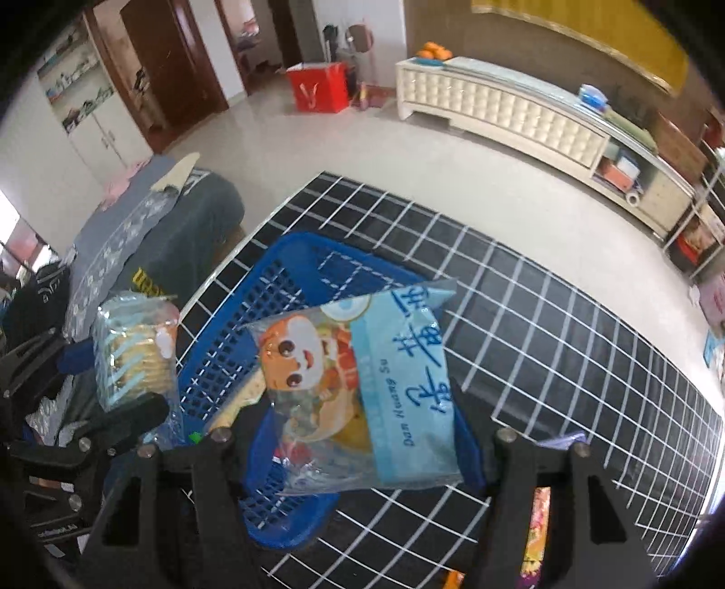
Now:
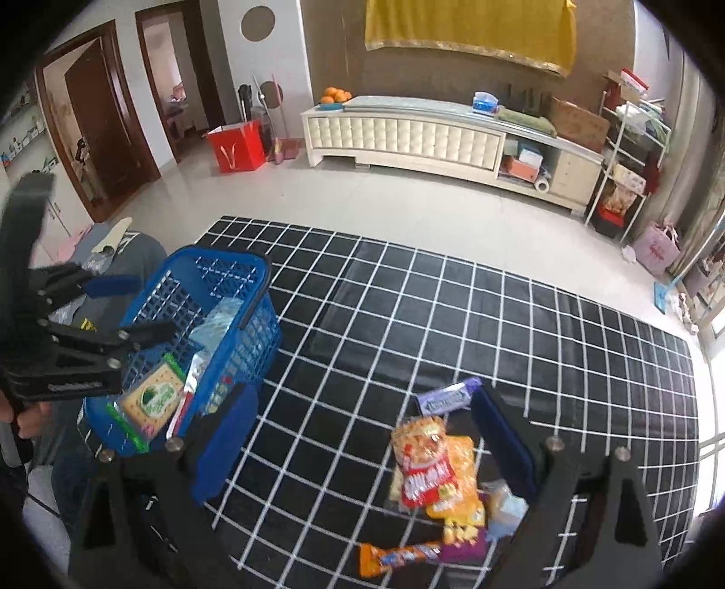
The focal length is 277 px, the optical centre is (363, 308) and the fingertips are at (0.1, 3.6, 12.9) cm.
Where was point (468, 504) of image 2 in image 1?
[540, 544]
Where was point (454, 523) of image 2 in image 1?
[528, 558]
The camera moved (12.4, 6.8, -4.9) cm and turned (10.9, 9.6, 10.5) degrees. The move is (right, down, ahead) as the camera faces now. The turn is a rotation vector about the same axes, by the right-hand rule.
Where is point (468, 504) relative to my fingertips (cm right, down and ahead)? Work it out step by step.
Match in image 1: (540, 544)
Lens distortion: too large to triangulate
Depth ≈ 21.7 cm
Right of the camera ≈ 10.8 cm
Down from the camera ≈ 20.1 cm
Offset = (right, down, depth) - fingertips = (10.8, 20.1, 21.7) - (0.1, 3.6, 12.9) = (10.7, 16.5, 8.8) cm
If I closed now, would that point be between the fingertips? no
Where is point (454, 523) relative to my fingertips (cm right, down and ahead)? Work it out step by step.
Match in image 1: (528, 558)
Lens distortion: too large to triangulate
Depth ≈ 20.1 cm
Right of the camera ≈ 9.0 cm
Down from the camera ≈ 21.1 cm
Offset = (right, down, depth) - fingertips = (9.0, 21.1, 20.1) - (0.1, 3.6, 12.9) = (8.9, 17.5, 7.2) cm
If I closed now, would that point be between the fingertips? no
